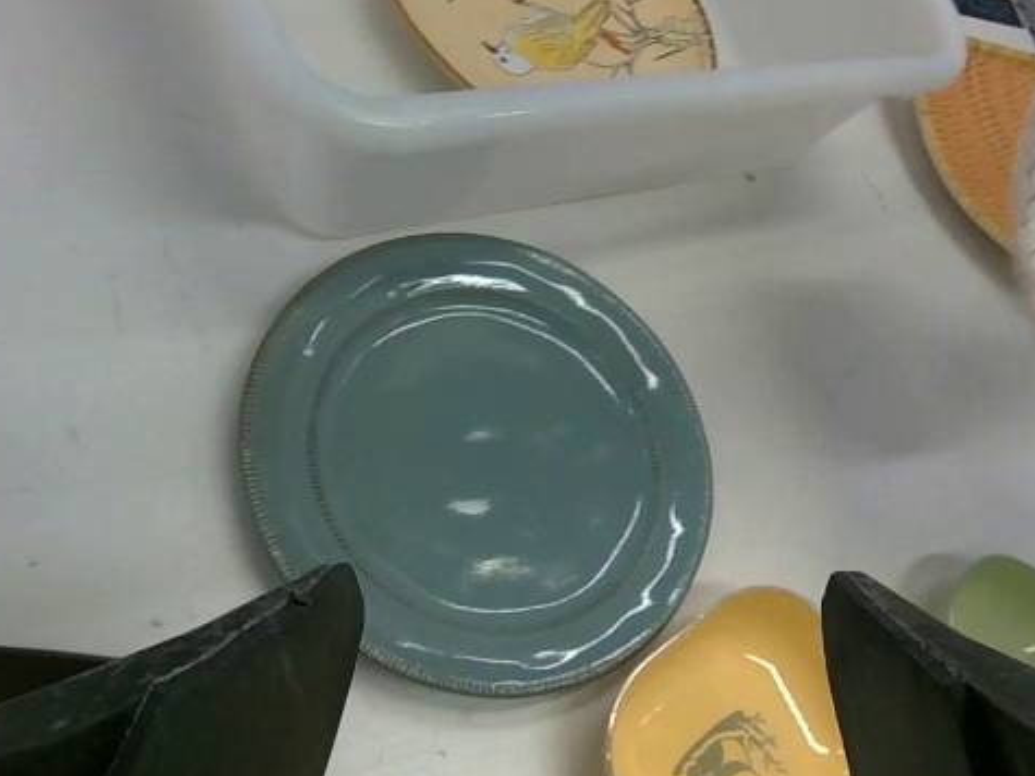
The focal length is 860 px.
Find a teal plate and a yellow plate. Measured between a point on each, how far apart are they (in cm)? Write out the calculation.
Teal plate: at (471, 428), depth: about 39.7 cm
Yellow plate: at (728, 766), depth: about 40.7 cm
Gap across the image: about 20.1 cm
Depth gap = 40.7 - 39.7 = 1.0 cm
Distance = sqrt(gap across the image^2 + depth gap^2) = sqrt(20.1^2 + 1.0^2) = 20.1 cm
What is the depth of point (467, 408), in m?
0.399
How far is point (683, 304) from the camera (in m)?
0.484
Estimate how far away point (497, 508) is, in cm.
39.1
